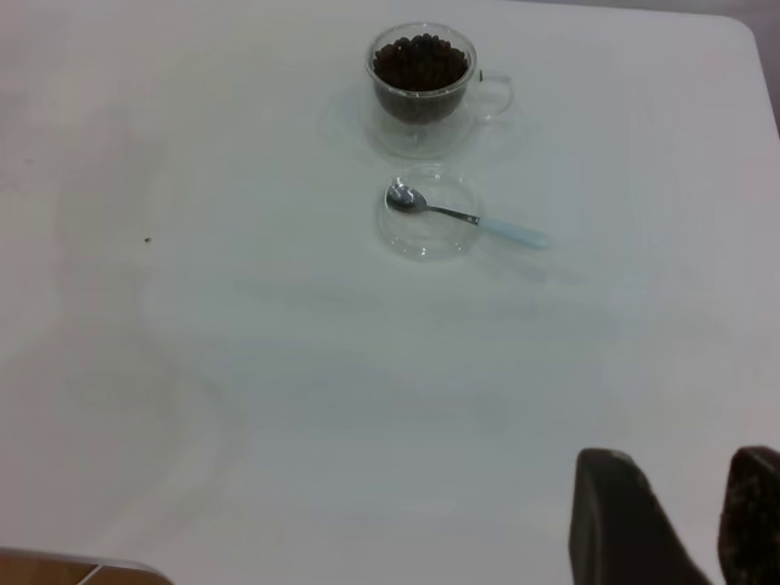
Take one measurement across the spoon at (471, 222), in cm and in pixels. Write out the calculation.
Physical size ≈ 13.1 cm
Edges: (388, 191), (541, 248)
Apparent size = √((541 − 388)² + (248 − 191)²) = 163 px
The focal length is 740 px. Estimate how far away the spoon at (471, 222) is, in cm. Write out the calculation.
Distance from the camera = focal length × physical size / apparent size = 740 × 13.1 / 163 = 59.5 cm
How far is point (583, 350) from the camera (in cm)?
52.6
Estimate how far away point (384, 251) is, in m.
0.574
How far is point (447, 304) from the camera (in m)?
0.548
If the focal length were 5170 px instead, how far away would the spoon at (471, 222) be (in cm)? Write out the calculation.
Distance from the camera = focal length × physical size / apparent size = 5170 × 13.1 / 163 = 415.5 cm
